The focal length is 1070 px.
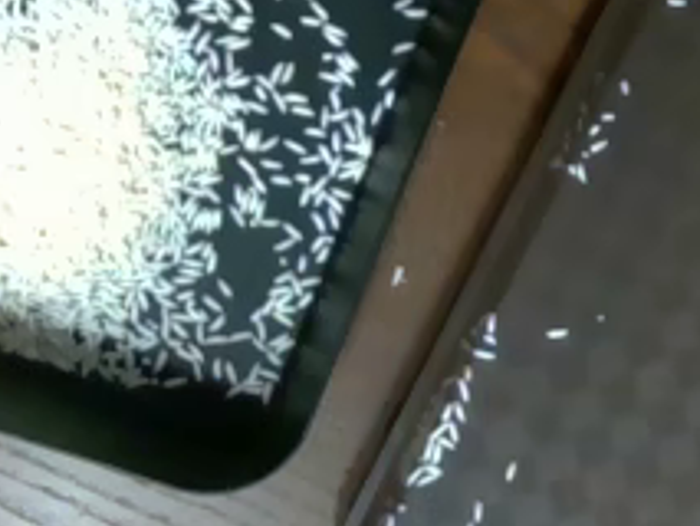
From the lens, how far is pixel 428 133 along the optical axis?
322 millimetres

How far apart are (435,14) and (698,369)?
5.43 inches

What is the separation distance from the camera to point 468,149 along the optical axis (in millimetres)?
323

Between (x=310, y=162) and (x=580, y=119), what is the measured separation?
82 mm

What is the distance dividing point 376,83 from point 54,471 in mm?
146

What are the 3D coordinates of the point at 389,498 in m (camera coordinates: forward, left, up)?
(0.329, -0.013, -0.071)

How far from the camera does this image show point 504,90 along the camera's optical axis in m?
0.322

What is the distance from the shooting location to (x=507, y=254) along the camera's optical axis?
323mm

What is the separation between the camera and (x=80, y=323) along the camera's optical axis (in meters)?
0.323

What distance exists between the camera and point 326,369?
32.4 cm

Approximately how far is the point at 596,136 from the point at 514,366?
0.247 ft

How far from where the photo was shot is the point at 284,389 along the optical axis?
0.327 m

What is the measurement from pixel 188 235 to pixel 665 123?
0.483 ft

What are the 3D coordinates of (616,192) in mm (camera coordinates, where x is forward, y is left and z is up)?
(323, -83, 22)

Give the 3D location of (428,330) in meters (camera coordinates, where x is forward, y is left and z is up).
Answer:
(0.328, -0.025, -0.020)

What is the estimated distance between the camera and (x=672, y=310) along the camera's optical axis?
326 mm

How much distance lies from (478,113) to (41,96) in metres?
0.124

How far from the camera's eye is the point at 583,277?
0.325 meters
